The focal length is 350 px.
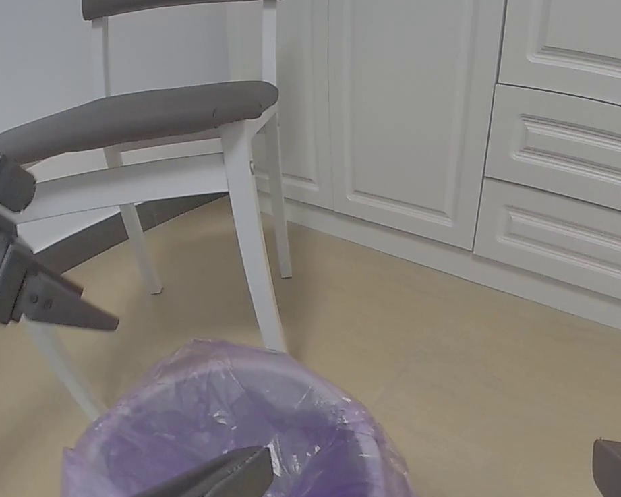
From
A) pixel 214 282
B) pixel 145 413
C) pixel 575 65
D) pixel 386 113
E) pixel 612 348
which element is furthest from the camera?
pixel 214 282

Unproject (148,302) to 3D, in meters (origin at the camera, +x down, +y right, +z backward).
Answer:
(0.121, -0.394, -0.843)

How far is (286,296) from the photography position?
80.1cm

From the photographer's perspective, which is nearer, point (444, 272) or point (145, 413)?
point (145, 413)

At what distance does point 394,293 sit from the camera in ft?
2.494

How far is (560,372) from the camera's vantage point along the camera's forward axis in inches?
18.97

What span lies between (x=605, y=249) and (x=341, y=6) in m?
0.757

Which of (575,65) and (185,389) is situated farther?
(575,65)

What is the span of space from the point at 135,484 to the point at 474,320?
0.625 metres

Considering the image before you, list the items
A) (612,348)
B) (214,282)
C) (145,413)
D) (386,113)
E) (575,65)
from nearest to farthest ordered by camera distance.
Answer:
1. (145,413)
2. (575,65)
3. (612,348)
4. (386,113)
5. (214,282)

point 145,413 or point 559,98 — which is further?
point 559,98

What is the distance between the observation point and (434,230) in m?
0.769

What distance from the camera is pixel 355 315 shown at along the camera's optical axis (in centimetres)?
71.1

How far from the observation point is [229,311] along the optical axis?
77.4 centimetres

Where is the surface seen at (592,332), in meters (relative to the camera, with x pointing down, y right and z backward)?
(0.171, 0.568, -0.547)

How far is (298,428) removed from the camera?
10.79 inches

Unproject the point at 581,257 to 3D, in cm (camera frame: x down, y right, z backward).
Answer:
(1.0, 51.8, -54.1)

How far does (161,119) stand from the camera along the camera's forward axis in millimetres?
321

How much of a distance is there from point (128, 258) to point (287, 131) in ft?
1.945

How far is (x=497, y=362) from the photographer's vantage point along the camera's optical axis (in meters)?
0.539

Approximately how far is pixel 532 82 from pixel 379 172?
1.302 feet

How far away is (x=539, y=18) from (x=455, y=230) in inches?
18.09

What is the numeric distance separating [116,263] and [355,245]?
28.08 inches
